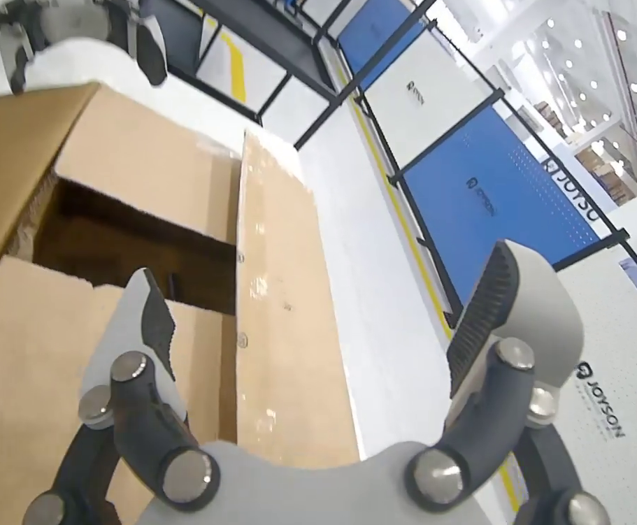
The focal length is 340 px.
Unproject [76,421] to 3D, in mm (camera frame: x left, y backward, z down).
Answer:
(110, -155, 73)

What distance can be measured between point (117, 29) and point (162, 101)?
0.28 meters

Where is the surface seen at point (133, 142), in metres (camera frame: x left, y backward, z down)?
(0.145, -0.251, -0.088)

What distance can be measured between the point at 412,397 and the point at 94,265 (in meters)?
1.60

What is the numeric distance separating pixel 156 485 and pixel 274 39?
87.7 centimetres

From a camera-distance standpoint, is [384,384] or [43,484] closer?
[43,484]

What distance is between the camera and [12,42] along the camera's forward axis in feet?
0.81

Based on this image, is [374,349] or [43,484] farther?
[374,349]

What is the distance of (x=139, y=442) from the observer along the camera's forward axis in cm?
7.0

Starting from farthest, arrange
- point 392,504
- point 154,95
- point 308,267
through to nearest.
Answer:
1. point 154,95
2. point 308,267
3. point 392,504

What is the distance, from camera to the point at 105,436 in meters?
0.08

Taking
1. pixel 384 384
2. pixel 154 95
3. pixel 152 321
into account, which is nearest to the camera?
pixel 152 321

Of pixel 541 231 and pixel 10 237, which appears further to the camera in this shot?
pixel 541 231

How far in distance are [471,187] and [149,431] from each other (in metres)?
2.88

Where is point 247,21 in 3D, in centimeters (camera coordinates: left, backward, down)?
(16.3, -68.4, -51.8)

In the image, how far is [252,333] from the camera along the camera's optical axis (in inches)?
8.68

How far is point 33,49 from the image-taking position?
272 mm

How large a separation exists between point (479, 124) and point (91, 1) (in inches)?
116.83

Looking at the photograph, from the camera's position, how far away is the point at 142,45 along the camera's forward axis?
0.981ft

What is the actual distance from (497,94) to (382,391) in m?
2.48

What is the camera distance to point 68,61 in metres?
0.46

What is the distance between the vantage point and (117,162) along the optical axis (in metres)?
0.23

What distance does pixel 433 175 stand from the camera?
2.88 meters
